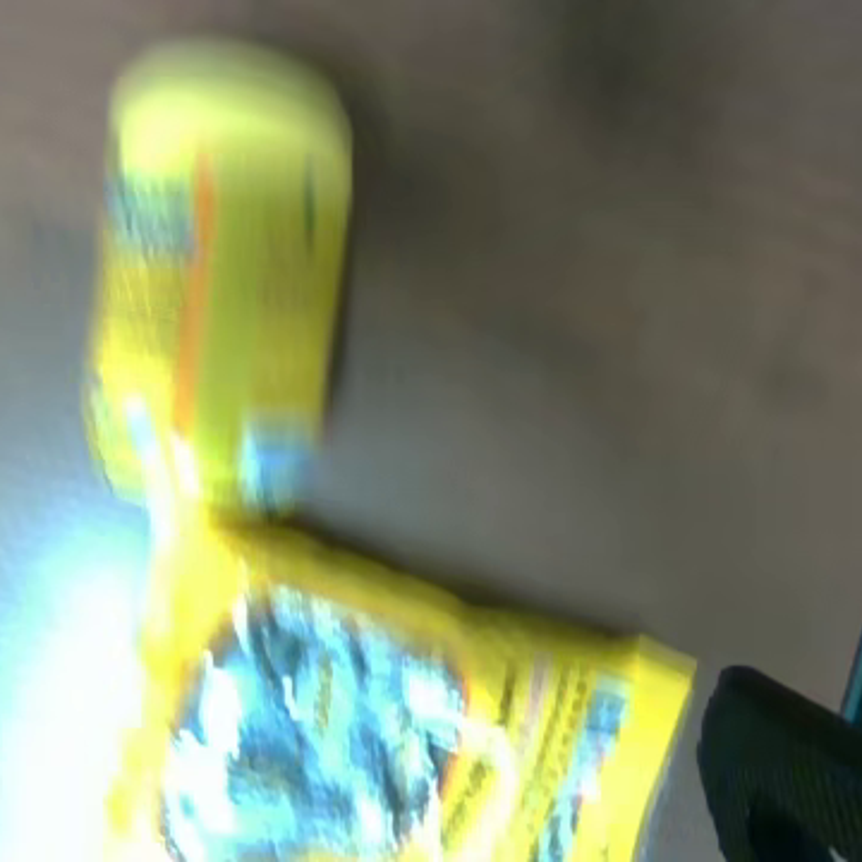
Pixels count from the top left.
left or right of the jaws: the yellow packet at column 384, row 721
right

Going 200 millimetres along the direction the fingers point: short of the yellow packet at column 384, row 721 still? Return a boolean.
false

I'm the arm. In my wrist camera, how far is the yellow packet at column 384, row 721 above or below where I'm pointing? Measure in millimeters. Roughly is fine.
down: 89 millimetres

